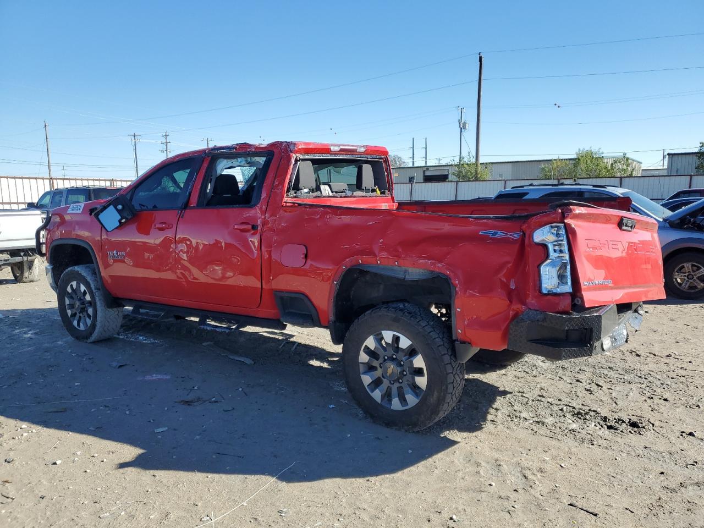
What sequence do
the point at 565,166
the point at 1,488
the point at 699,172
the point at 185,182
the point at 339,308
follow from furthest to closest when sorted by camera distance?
the point at 565,166 → the point at 699,172 → the point at 185,182 → the point at 339,308 → the point at 1,488

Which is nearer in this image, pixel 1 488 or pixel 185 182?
pixel 1 488

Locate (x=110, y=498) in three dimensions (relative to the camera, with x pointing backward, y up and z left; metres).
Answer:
(-2.92, -1.31, 1.35)

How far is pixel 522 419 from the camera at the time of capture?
389 centimetres

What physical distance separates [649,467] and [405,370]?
1.59 meters

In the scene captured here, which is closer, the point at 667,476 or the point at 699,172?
the point at 667,476

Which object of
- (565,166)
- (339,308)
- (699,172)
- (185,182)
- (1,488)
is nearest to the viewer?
(1,488)

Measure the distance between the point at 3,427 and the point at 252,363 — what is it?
6.77 ft

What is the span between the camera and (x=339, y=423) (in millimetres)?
3828

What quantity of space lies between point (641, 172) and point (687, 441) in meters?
50.1

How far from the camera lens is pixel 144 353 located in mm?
5516

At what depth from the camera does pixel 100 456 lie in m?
3.38

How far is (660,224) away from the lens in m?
8.48

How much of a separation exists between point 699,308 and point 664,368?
3482 millimetres

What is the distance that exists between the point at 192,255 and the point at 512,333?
9.75 feet

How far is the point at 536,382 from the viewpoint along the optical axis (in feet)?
15.3

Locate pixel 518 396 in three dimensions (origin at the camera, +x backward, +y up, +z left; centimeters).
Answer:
(-433, -110, -139)

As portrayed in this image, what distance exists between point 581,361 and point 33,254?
10.0 meters

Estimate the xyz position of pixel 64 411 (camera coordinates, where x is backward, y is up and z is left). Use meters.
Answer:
(-4.09, -1.16, 2.26)

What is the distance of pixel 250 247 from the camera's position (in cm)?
438

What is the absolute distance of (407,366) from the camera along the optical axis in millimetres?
3596

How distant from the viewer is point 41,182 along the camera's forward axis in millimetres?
34344
